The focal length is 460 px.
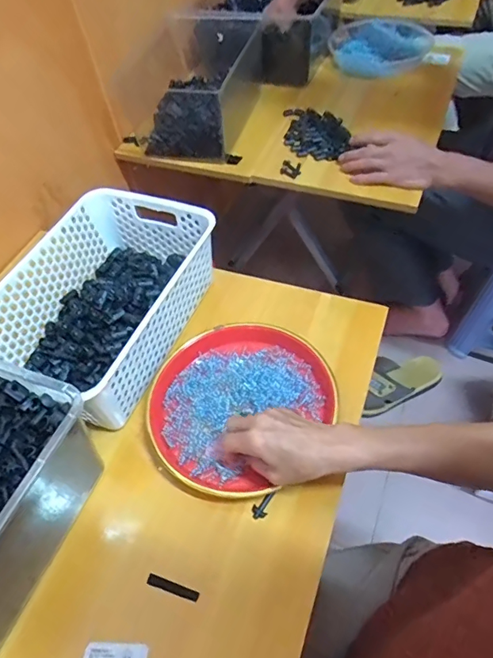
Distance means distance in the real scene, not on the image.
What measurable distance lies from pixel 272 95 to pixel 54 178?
51.2cm

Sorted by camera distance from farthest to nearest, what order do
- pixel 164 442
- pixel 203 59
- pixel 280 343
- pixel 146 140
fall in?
pixel 203 59, pixel 146 140, pixel 280 343, pixel 164 442

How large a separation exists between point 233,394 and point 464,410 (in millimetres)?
767

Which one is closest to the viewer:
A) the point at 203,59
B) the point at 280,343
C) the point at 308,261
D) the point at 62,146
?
the point at 280,343

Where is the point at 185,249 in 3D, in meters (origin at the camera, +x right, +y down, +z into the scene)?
(-0.091, -0.118, 0.683)

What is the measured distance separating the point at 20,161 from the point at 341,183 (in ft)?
1.768

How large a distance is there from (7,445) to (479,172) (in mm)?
747

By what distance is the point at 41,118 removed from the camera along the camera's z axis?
765 mm

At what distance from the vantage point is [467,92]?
1.304 m

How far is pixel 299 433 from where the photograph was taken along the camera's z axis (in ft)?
1.462

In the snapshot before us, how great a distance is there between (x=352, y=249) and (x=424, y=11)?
68.1 cm

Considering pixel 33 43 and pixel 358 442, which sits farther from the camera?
pixel 33 43

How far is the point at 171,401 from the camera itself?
565mm

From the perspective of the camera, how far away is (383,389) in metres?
1.061

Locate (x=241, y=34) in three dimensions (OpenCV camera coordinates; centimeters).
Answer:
(-0.9, -60.8, 94.9)

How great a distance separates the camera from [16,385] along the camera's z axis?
45.0 centimetres

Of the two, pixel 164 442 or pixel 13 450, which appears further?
pixel 164 442

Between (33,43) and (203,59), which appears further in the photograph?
(203,59)

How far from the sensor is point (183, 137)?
867 mm

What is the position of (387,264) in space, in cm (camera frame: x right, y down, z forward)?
(34.8, -15.7, 111.9)

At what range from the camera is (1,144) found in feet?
2.339

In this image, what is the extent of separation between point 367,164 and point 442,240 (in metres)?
0.281

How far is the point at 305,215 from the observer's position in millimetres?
1086
